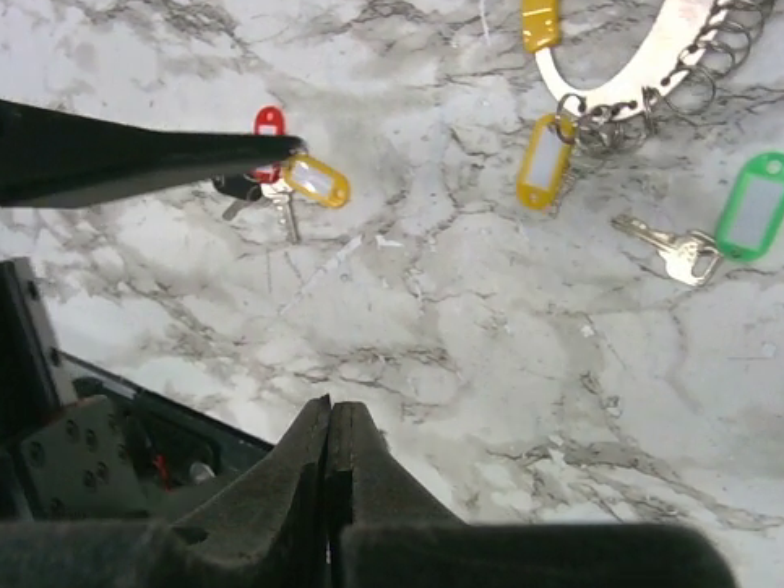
What depth direction, closer to the camera or farther from it, takes the green-tagged key at pixel <770, 179> to the red-tagged key at pixel <268, 119>? Answer: farther
The yellow tag at pixel <546, 158> needs to end up where the green-tagged key at pixel <770, 179> is; how far left/right, up/down and forward/back should it go by the camera's axes? Answer: 8.4 centimeters right, 2.2 centimeters down, 5.0 centimeters back
How should the red-tagged key at pixel <268, 119> be displaced, using the camera's left/right, up/down and forward/back directions, so that it sits where the yellow handle at pixel <534, 8> is? Answer: 14.4 centimeters right, 1.9 centimeters up, 10.6 centimeters back
